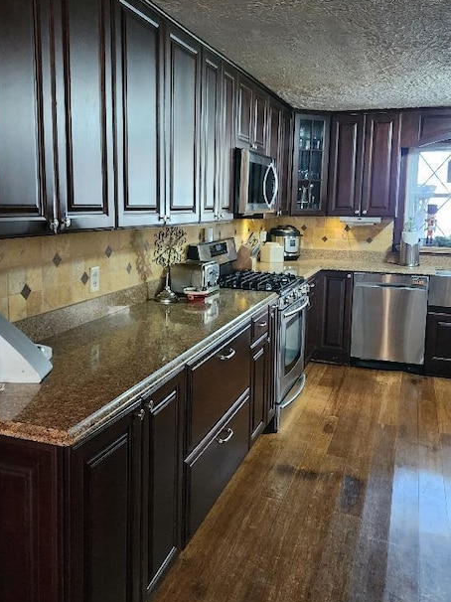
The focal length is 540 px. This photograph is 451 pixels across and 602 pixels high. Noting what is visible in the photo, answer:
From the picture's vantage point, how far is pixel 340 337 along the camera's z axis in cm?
499

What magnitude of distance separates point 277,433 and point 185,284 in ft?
3.90

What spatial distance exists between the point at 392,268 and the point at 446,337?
724 millimetres

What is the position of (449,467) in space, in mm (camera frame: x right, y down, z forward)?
(1271, 941, 3195)

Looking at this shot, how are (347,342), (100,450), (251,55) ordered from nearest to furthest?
(100,450)
(251,55)
(347,342)

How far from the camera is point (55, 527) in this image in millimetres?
1393

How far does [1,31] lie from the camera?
139 centimetres

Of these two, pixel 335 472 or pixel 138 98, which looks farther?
pixel 335 472

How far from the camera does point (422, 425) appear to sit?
3.75 m

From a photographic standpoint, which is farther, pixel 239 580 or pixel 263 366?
pixel 263 366

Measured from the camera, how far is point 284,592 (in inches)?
84.5

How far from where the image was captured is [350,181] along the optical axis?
4992mm

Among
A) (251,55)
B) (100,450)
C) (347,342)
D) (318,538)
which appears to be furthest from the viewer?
(347,342)

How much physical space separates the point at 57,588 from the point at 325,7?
2297mm

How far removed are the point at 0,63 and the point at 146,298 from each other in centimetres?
170

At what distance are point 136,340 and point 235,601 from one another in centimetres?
105

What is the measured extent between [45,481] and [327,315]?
12.7 feet

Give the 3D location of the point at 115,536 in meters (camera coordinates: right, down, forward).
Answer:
(-0.33, 0.71, 1.65)

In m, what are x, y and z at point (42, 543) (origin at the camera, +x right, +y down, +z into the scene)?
(-0.48, 0.63, 1.41)

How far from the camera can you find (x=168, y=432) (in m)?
1.95

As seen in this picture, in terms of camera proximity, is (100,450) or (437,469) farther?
(437,469)

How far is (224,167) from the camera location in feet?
10.5

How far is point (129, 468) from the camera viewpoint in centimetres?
168
